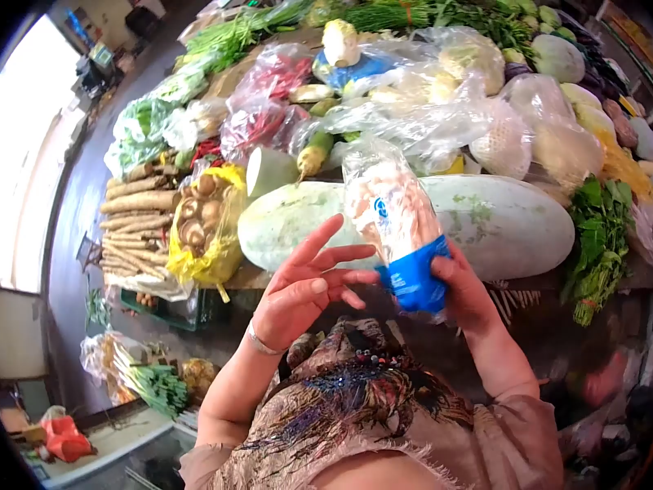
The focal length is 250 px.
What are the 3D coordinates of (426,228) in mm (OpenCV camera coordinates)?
(100, -16, 238)

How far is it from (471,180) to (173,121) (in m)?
0.903

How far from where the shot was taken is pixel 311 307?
28.6 centimetres

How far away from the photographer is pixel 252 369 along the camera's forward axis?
0.900ft

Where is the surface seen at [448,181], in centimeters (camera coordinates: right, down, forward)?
(20.2, -10.7, 37.4)

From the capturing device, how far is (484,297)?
256mm

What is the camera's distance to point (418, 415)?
188 millimetres

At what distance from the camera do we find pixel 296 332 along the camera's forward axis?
28.2 cm

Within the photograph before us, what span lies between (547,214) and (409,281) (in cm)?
32.3

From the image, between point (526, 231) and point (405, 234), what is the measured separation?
0.869ft

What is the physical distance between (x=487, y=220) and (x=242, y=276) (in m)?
0.576

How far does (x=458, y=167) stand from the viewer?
0.451 m

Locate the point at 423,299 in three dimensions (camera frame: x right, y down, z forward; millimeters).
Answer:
(98, 55, 238)

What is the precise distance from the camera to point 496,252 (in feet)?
1.105

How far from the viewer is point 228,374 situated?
0.281 metres

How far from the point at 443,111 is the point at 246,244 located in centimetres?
44.1

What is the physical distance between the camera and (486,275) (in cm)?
35.5

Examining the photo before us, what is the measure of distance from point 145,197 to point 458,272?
0.831 metres
